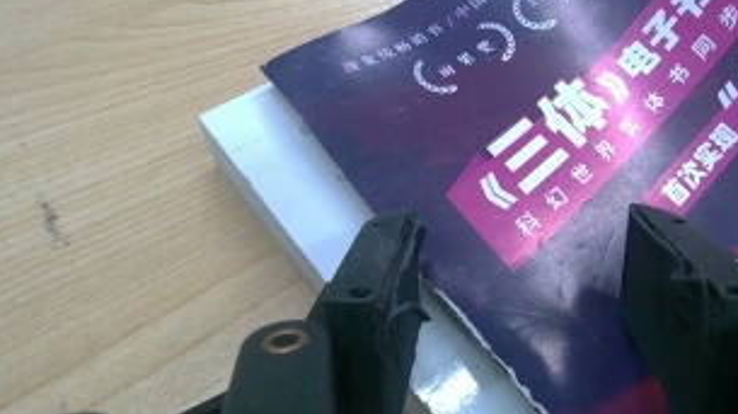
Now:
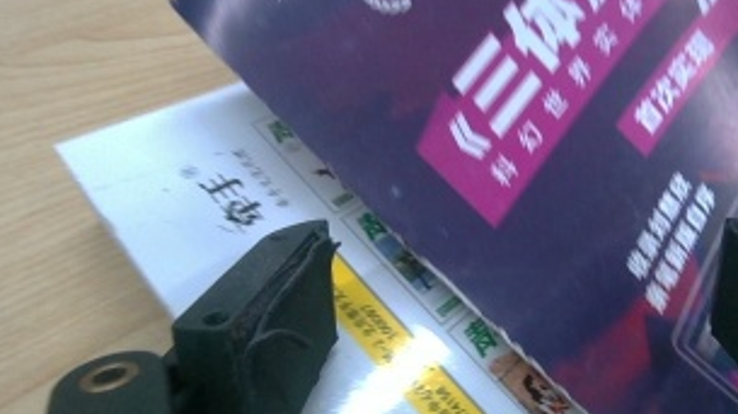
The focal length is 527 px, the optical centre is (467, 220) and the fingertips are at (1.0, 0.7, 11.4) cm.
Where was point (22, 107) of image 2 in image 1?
[144, 64]
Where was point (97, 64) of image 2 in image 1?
[206, 24]
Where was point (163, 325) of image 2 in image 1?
[278, 262]
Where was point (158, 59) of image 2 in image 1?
[259, 20]
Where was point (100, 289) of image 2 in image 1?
[221, 226]
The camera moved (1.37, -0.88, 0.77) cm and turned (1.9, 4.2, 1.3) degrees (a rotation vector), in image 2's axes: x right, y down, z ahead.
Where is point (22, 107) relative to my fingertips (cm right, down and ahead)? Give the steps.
In image 1: (144, 64)
Lens distortion: small
With the camera's turn undone = (144, 64) rotated by (-1.9, -4.2, -1.3) degrees = (88, 84)
Disparity in x = 88 − 22 = 66 px
Pixels from centre = 88 − 467 = -379 px
Depth = (focal length × move right − pixels from centre × move ahead) ÷ disparity = (527 × 1.37 − (-379) × 0.77) ÷ 66 = (721.99 − (-291.83)) ÷ 66 = 1013.82 ÷ 66 = 15.4 cm
Right of the camera ≈ -13.2 cm
Down from the camera ≈ -3.3 cm
Offset = (right, down, depth) − fingertips = (-13.2, -3.3, 15.4) − (1.0, 0.7, 11.4) = (-14.2, -4.0, 4.0) cm
Between the fingers? no
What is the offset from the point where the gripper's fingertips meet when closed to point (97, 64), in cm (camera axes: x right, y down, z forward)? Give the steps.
In image 1: (206, 24)
Lens distortion: small
With the camera's turn undone = (206, 24) rotated by (-1.9, -4.2, -1.3) degrees = (155, 43)
Disparity in x = 155 − 97 = 58 px
Pixels from centre = 155 − 467 = -312 px
Depth = (focal length × move right − pixels from centre × move ahead) ÷ disparity = (527 × 1.37 − (-312) × 0.77) ÷ 58 = (721.99 − (-240.24)) ÷ 58 = 962.23 ÷ 58 = 16.6 cm
Right of the camera ≈ -11.8 cm
Down from the camera ≈ -5.0 cm
Offset = (right, down, depth) − fingertips = (-11.8, -5.0, 16.6) − (1.0, 0.7, 11.4) = (-12.8, -5.7, 5.2) cm
Between the fingers? no
